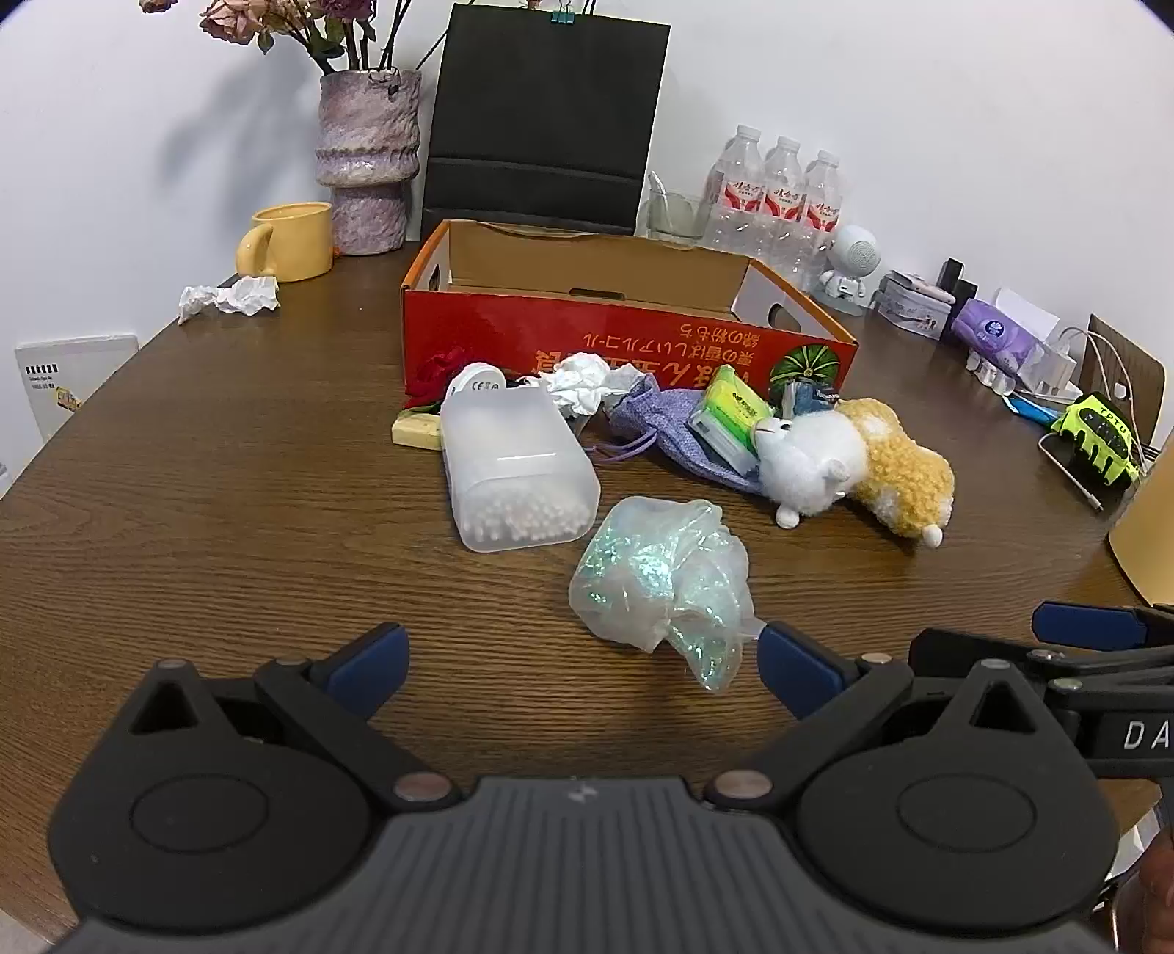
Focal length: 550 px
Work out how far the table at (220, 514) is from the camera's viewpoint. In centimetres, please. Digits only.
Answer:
23.8
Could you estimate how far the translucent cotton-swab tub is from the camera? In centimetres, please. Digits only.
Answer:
23.5
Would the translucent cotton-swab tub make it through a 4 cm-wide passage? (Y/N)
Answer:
N.
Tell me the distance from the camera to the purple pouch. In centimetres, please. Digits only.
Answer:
29.5
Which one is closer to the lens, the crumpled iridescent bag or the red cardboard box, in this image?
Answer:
crumpled iridescent bag
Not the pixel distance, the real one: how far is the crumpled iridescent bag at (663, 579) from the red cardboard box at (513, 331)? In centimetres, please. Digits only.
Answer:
21.4
